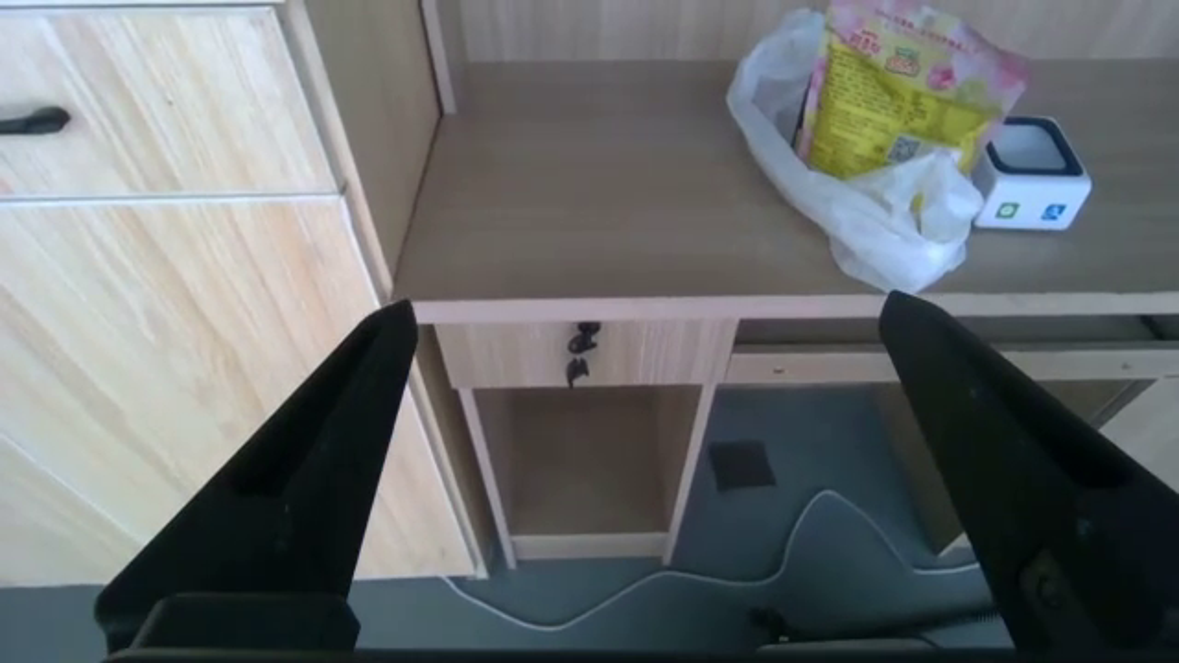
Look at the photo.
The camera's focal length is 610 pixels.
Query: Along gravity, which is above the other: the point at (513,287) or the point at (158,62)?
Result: The point at (158,62)
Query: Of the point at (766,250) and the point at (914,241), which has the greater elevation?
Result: The point at (914,241)
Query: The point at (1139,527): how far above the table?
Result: 323mm
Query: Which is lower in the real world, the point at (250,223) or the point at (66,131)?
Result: The point at (250,223)
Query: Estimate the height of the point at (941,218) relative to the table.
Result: 82mm
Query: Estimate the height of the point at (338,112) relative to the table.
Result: 163mm
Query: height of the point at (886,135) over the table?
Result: 95mm
